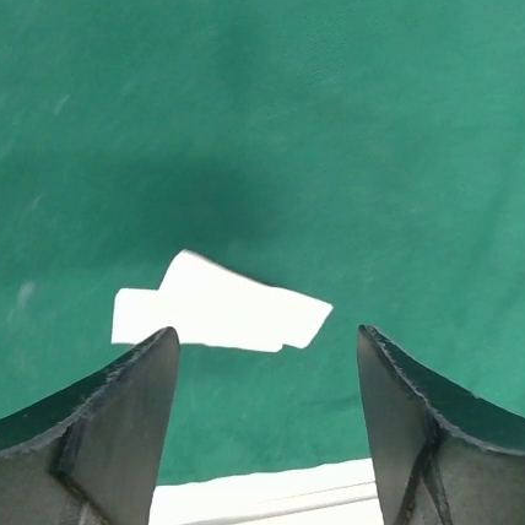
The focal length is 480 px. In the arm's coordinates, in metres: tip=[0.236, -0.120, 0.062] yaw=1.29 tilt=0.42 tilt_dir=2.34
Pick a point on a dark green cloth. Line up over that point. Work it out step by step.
Dark green cloth: pixel (427, 145)
Where the gripper would land: (246, 261)
Gap right in the image ≈ 0.072 m
Gap up in the image ≈ 0.043 m
Image right, in the arm's axes = (cos(yaw), sin(yaw)) = (cos(1.29), sin(1.29)) = (0.277, 0.961)
Image up, in the arm's axes = (-sin(yaw), cos(yaw)) = (-0.961, 0.277)
Move = gap right * image right + gap up * image up = 0.072 * (0.277, 0.961) + 0.043 * (-0.961, 0.277) = (-0.021, 0.081) m
New position = tip + move = (0.236, -0.120) + (-0.021, 0.081) = (0.215, -0.039) m
Length of the move = sqrt((-0.021)^2 + 0.081^2) = 0.084 m
Lined up before the move (within 0.02 m)? 0.084 >= 0.02, so no
